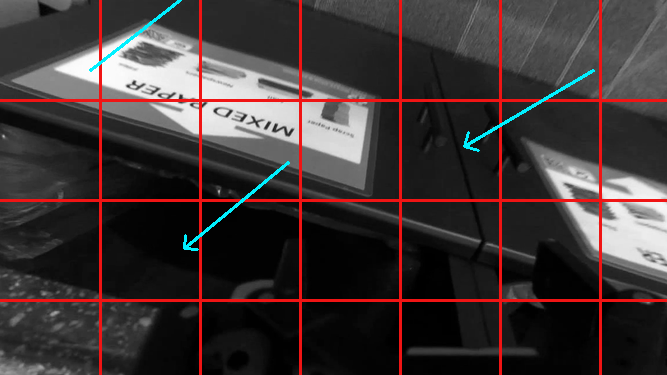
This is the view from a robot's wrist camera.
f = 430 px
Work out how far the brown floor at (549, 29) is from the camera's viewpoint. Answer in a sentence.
In camera coordinates, the brown floor at (549, 29) has a depth of 837 mm.
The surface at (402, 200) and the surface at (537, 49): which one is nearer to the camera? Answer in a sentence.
From the camera's viewpoint, the closer of the surface at (402, 200) and the surface at (537, 49) is the surface at (402, 200).
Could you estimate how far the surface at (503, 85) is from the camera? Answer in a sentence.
The surface at (503, 85) has a depth from the camera of 725 mm.
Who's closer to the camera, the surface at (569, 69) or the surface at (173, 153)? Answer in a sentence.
Of the two, the surface at (569, 69) and the surface at (173, 153), the one nearest the camera is the surface at (173, 153).
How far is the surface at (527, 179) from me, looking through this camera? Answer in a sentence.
As far as I can tell, the surface at (527, 179) is 441 mm from the camera.
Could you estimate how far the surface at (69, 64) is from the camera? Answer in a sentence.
The surface at (69, 64) appears at a camera distance of 370 mm.
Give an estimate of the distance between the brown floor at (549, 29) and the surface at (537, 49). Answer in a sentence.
The direct distance between the brown floor at (549, 29) and the surface at (537, 49) works out to 40 mm.
